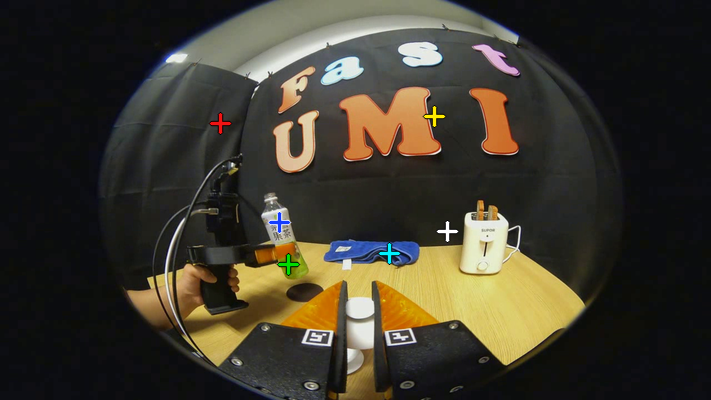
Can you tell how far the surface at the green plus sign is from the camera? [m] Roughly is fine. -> 0.35
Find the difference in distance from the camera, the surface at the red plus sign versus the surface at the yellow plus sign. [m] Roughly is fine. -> 0.31
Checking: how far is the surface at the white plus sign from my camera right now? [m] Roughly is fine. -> 0.60
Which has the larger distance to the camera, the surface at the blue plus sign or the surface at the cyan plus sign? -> surface at the cyan plus sign
